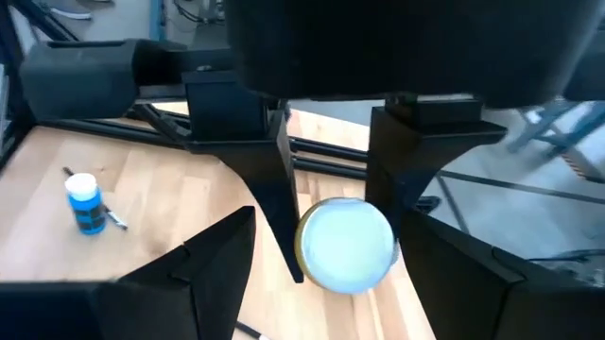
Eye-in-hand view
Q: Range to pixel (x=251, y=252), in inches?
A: Roughly 4.0 inches
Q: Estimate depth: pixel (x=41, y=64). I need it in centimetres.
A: Roughly 7.8 centimetres
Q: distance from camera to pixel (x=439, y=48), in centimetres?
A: Roughly 3.8 centimetres
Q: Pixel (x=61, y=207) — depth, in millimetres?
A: Roughly 426 millimetres
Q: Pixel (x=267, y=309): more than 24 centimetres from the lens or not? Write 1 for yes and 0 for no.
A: 1
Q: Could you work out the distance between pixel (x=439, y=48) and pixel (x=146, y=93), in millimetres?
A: Roughly 79 millimetres
